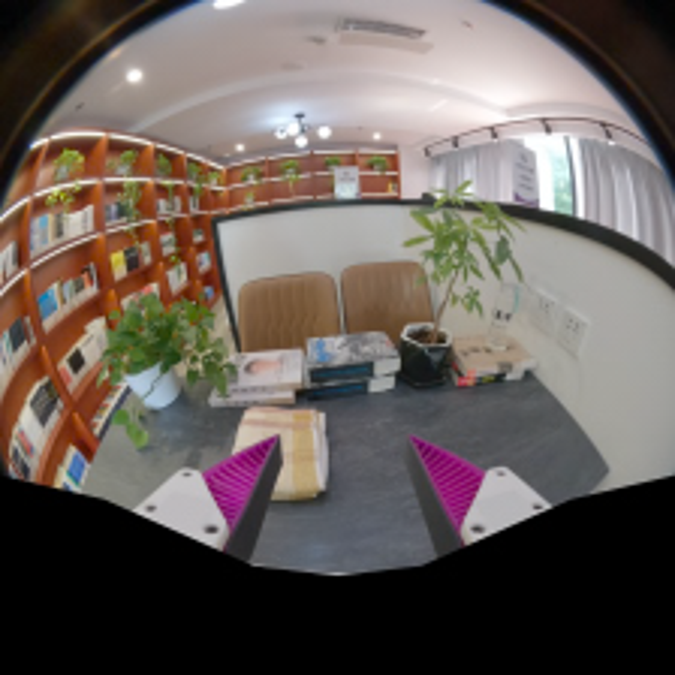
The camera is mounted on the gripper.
In the comparison between point (239, 149) and point (248, 414), the closer to the camera is point (248, 414).
The scene depth at point (483, 329) is eighty-seven centimetres.
In this image, the depth of point (284, 194) is roughly four hundred eighteen centimetres.
